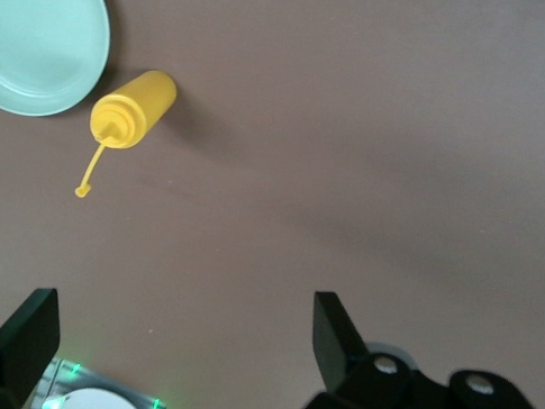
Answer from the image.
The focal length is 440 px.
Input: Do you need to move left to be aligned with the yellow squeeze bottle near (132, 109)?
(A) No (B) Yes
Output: B
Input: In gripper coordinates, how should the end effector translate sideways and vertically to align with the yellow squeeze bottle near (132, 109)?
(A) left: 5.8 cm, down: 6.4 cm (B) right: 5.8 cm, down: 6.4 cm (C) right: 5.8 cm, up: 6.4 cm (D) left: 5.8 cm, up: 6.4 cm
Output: D
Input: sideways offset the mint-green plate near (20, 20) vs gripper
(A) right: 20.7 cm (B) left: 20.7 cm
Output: B
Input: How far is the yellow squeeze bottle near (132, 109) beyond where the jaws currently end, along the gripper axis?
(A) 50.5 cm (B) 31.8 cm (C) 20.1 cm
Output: C
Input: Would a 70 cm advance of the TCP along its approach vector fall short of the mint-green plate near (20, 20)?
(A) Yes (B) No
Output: B
